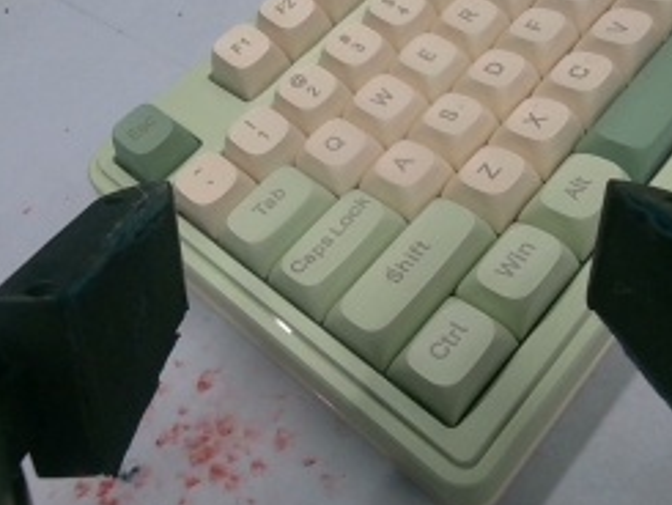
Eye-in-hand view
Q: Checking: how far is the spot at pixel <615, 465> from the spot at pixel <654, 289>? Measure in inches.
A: About 2.2 inches.
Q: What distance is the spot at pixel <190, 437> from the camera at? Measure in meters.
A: About 0.154 meters.
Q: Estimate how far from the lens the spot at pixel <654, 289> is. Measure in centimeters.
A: About 8.8 centimeters.
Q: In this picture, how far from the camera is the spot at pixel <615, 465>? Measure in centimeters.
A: About 12.5 centimeters.
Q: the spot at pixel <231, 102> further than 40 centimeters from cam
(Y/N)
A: N.
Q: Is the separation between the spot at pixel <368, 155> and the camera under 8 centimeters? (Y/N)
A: N.
